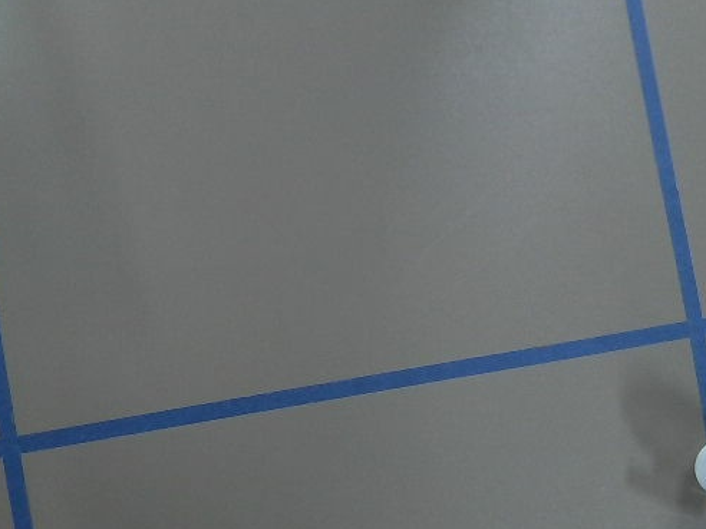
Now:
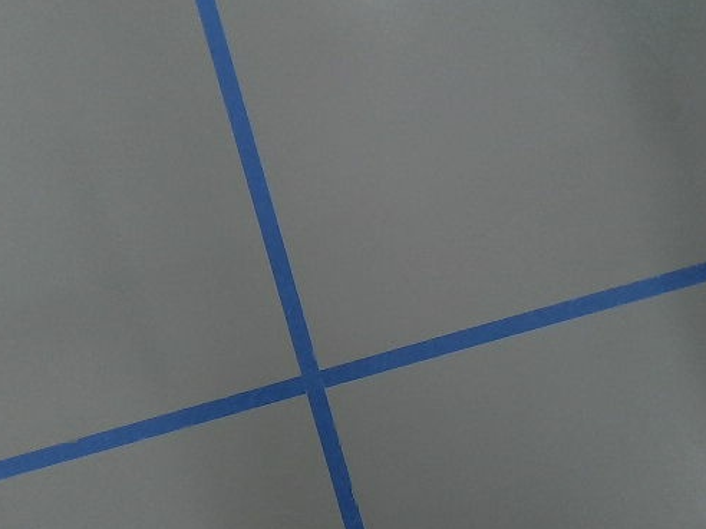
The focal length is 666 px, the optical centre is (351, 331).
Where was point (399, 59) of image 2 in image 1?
[129, 150]
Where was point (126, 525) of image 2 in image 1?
out of view
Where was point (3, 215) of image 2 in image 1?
out of view
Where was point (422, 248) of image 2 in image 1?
[131, 330]
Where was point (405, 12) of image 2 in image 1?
[140, 106]
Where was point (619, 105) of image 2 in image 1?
[330, 218]
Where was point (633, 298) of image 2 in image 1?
[325, 398]
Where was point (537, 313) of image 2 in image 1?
[234, 402]
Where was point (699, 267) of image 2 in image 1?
[388, 375]
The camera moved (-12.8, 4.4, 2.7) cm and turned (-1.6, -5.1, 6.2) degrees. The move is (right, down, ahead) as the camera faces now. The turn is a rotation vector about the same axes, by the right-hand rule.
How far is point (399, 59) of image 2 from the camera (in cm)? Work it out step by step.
Match in image 1: (129, 150)
Lens distortion: small
Without the rotation = (129, 150) rotated by (1.6, 5.1, -6.2) degrees = (173, 156)
Parallax in x = 173 − 399 = -226 px
Pixels from centre = 173 − 351 = -178 px
Depth = (focal length × move right − pixels from centre × move ahead) ÷ parallax = (666 × (-12.8) − (-178) × 2.7) ÷ (-226) = (-8524.8 − (-480.6)) ÷ (-226) = -8044.2 ÷ (-226) = 35.6 cm
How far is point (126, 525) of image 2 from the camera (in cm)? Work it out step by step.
Match in image 1: out of view, so can't triangulate
Estimated depth ≈ 36.3 cm
